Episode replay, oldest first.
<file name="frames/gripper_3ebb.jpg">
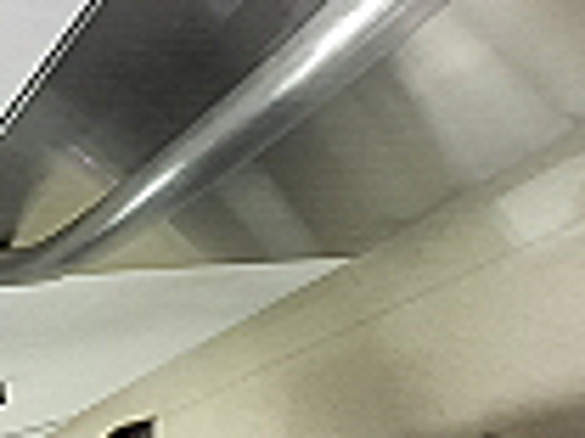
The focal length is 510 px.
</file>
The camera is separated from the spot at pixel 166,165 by two hundred twenty-two millimetres.
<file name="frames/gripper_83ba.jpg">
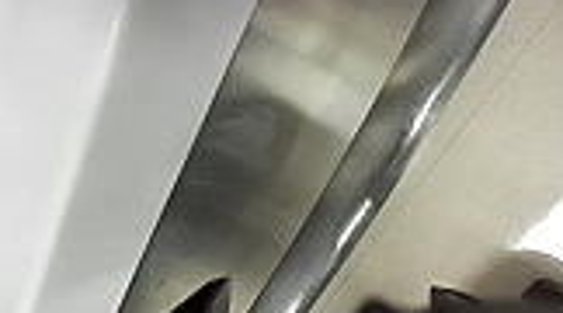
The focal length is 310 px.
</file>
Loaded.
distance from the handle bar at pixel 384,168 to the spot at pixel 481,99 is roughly seven hundred seventy-eight millimetres
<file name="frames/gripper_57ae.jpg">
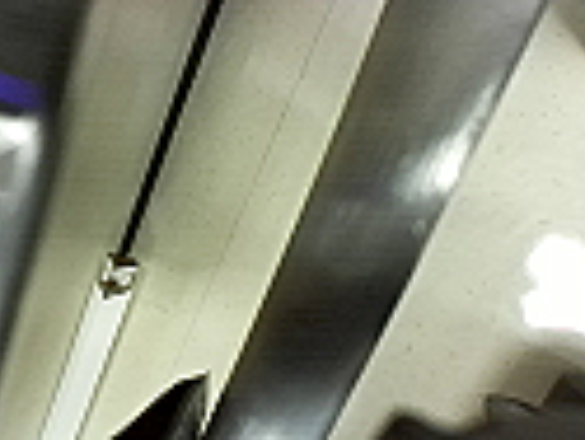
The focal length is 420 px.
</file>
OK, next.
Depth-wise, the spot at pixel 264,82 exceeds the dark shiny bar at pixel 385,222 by six hundred seventy-eight millimetres.
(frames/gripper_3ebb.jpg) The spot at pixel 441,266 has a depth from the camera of nine hundred twenty-nine millimetres.
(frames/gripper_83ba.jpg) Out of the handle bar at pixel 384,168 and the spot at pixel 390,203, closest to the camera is the handle bar at pixel 384,168.
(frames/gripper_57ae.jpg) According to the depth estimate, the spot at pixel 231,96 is eight hundred twenty-six millimetres from the camera.
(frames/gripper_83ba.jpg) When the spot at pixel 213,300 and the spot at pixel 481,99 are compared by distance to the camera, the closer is the spot at pixel 213,300.
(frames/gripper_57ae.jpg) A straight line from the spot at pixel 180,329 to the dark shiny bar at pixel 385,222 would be eight hundred seventy-three millimetres long.
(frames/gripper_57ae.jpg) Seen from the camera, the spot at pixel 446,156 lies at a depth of one hundred thirty millimetres.
